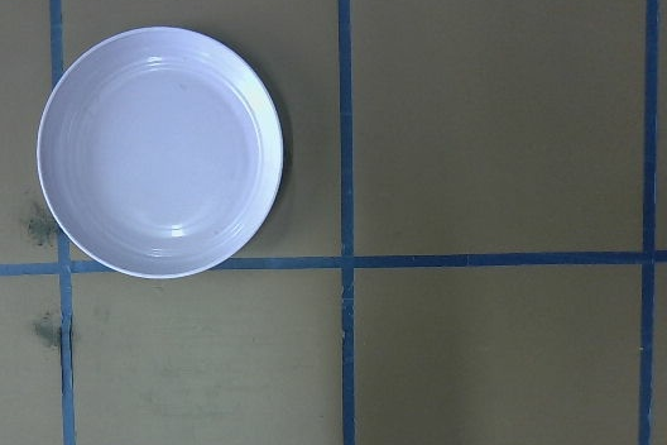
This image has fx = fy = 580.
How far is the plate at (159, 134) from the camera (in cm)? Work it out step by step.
Real size ≈ 19.8 cm
Edge pixels: (159, 27), (159, 277)
Size in pixels = 277 − 27 = 250 px
Depth = focal length × real size / size in pixels = 580 × 19.8 / 250 = 45.9 cm
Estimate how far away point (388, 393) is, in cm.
48.7
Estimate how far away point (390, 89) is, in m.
0.475
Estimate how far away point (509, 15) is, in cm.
46.6
